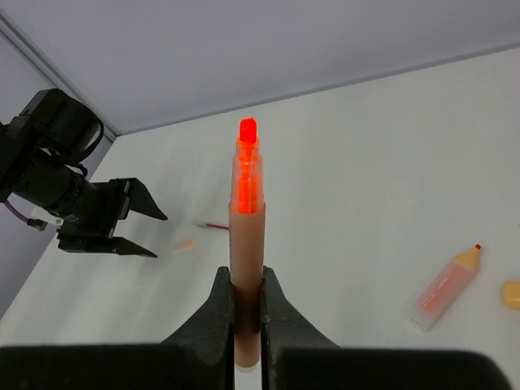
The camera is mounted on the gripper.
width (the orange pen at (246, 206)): 1.0 centimetres
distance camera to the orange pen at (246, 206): 10.3 centimetres
